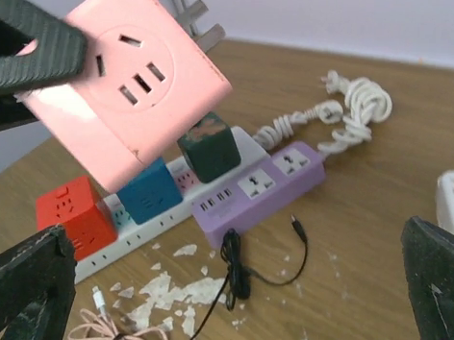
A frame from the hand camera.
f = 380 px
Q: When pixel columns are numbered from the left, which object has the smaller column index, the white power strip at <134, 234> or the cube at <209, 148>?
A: The white power strip.
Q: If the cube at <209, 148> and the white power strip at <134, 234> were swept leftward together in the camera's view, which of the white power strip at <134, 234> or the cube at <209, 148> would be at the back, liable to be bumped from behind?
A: The cube.
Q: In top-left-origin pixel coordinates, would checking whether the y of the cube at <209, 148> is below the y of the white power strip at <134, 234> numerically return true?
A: Yes.
